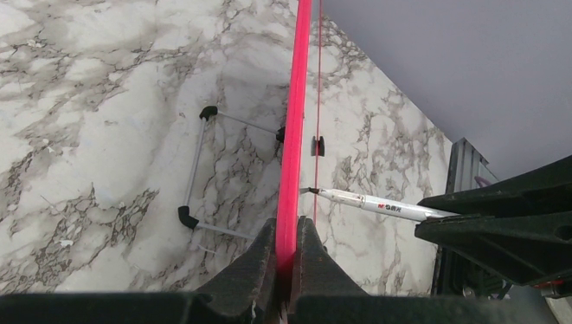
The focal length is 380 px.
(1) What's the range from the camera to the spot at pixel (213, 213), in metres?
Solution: around 0.393 metres
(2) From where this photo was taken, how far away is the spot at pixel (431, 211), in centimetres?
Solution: around 23.1 centimetres
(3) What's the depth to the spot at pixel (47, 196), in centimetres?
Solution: around 31.4 centimetres
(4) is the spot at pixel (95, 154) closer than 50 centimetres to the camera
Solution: yep
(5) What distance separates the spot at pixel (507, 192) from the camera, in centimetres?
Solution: around 21.1 centimetres
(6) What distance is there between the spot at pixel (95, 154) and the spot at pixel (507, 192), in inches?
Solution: around 13.3 inches
